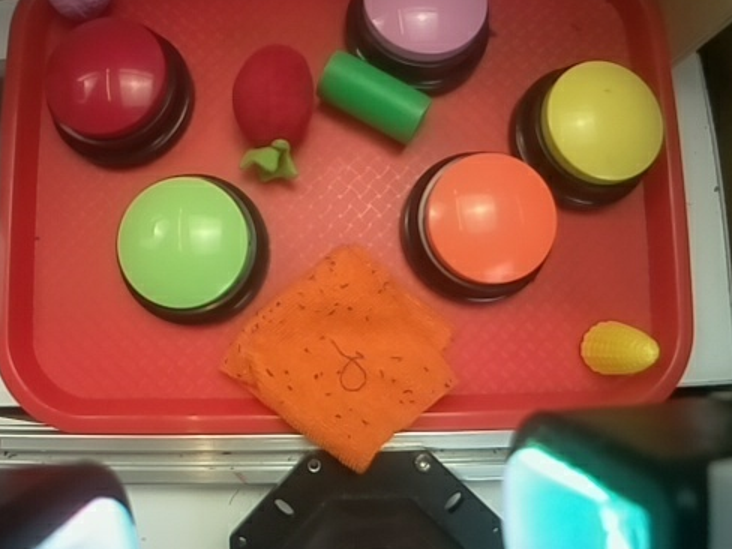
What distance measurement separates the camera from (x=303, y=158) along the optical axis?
0.995ft

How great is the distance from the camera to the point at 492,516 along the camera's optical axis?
0.262m

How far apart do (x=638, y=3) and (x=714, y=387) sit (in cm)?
25.4

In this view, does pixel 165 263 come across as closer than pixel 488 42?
Yes

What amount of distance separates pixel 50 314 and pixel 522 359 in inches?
11.17

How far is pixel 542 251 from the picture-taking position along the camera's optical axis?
0.895ft

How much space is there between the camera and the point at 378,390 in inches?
10.51

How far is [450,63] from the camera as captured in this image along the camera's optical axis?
296 mm

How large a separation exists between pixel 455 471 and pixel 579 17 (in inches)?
11.85

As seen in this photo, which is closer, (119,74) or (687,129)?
(119,74)

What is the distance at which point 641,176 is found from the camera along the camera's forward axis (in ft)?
0.970

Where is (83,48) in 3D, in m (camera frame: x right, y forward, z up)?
(-0.157, 0.264, 0.127)

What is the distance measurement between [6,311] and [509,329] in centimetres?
29.4

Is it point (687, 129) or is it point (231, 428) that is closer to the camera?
point (231, 428)

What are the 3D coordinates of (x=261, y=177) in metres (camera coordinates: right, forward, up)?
(-0.061, 0.295, 0.058)

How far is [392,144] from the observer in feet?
1.014

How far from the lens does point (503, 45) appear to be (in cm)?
32.6

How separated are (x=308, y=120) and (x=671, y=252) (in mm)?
230

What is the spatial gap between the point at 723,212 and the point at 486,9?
0.208m

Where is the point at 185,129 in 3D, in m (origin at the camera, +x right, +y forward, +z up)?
(-0.109, 0.298, 0.089)

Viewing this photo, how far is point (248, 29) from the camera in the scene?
1.022 feet
